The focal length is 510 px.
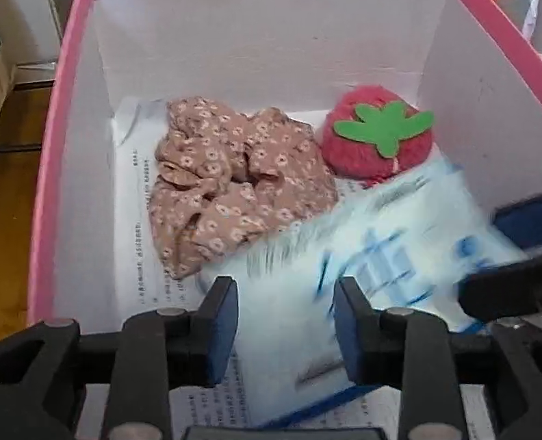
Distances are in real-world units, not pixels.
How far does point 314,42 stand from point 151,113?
0.344ft

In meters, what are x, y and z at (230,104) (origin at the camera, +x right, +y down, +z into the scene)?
(-0.025, -0.069, 0.300)

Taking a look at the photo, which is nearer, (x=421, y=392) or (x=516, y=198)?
(x=421, y=392)

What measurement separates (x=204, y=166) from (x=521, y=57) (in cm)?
16.4

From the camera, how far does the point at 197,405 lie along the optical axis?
21.5cm

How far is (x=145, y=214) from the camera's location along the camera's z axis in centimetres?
27.0

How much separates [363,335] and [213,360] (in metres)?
0.034

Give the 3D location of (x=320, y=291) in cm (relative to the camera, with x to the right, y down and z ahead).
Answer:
(1.7, 2.5, 17.3)

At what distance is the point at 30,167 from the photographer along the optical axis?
3.661 ft

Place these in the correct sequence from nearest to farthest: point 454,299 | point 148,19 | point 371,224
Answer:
point 454,299
point 371,224
point 148,19

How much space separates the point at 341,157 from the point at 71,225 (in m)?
0.154

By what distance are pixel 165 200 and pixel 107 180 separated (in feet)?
0.118

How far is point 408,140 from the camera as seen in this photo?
27.3 centimetres

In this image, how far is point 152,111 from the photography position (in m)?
0.295

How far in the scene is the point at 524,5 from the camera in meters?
1.094

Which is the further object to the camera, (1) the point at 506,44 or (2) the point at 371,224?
(1) the point at 506,44

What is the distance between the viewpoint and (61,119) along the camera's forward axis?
0.172 metres

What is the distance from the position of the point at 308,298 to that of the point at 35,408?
0.385 ft

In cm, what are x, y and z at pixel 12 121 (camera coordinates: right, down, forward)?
(-66.1, -23.8, 116.9)

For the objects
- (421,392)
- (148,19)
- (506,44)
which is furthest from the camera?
(148,19)

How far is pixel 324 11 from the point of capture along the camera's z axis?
0.849ft

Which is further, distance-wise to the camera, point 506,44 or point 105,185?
point 105,185

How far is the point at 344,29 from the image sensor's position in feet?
0.885
